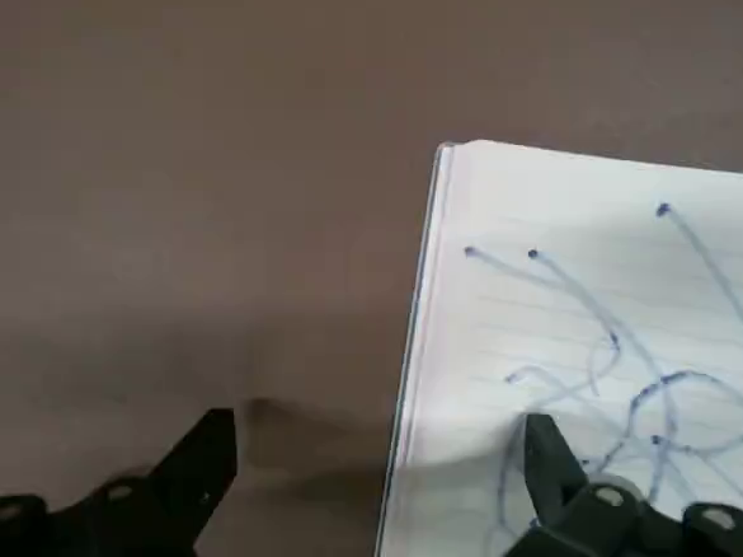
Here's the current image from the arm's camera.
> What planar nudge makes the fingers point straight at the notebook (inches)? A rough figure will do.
3 to the right, 2 up
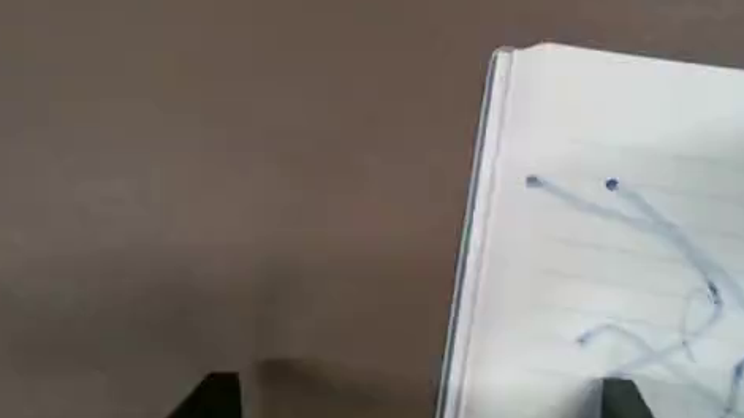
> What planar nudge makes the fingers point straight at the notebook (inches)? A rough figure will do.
3 to the right, 2 up
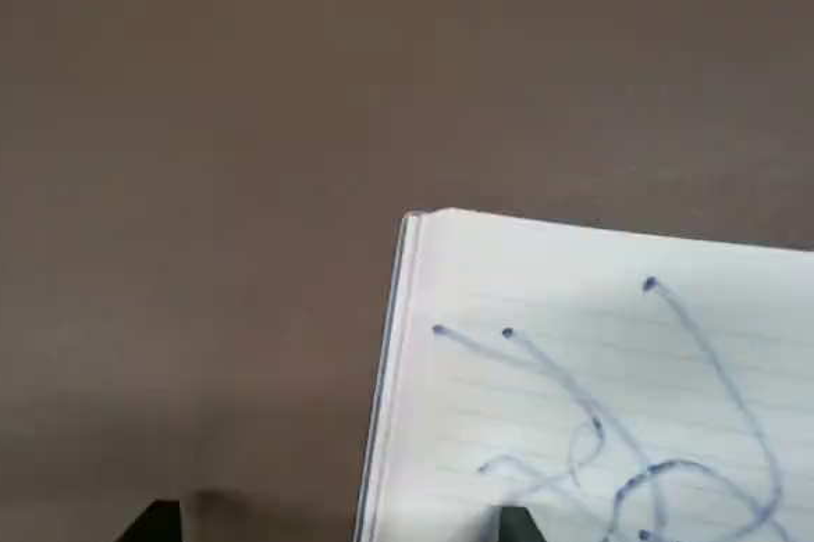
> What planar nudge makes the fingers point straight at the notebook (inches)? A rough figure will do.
3 to the right, 2 up
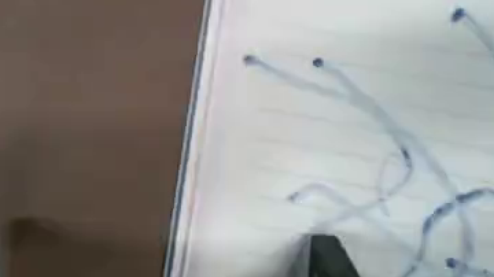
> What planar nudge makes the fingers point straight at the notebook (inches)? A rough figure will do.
3 to the right, 2 up
